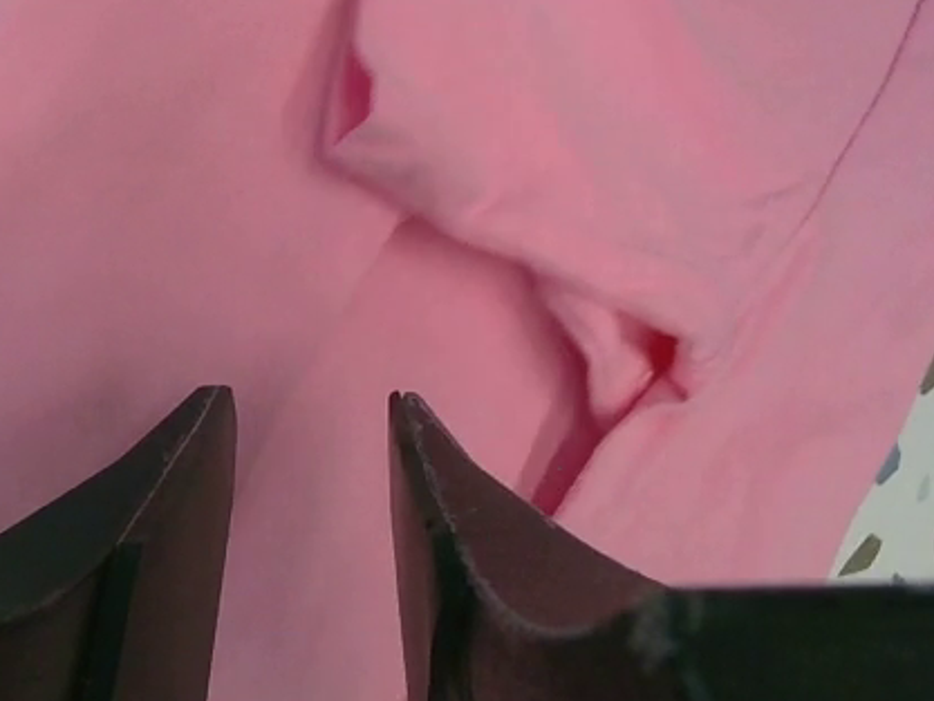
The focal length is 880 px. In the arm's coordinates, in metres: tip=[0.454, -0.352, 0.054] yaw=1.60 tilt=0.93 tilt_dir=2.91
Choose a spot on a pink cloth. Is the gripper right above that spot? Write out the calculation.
Pink cloth: at (652, 21)
Going straight down, the gripper lands at: (257, 385)
Offset right in the image ≈ 0.103 m
Offset up in the image ≈ 0.090 m
Image right, in the arm's axes = (cos(yaw), sin(yaw)) = (cos(1.60), sin(1.60)) = (-0.029, 1.000)
Image up, in the arm's axes = (-sin(yaw), cos(yaw)) = (-1.000, -0.029)
Move = offset right × image right + offset up × image up = 0.103 × (-0.029, 1.000) + 0.090 × (-1.000, -0.029) = (-0.093, 0.100) m
Goal = tip + move = (0.454, -0.352) + (-0.093, 0.100) = (0.361, -0.252) m
Length of the move = √((-0.093)² + 0.100²) = 0.137 m
Lined up (within 0.02 m)? 0.137 ≥ 0.02, so no
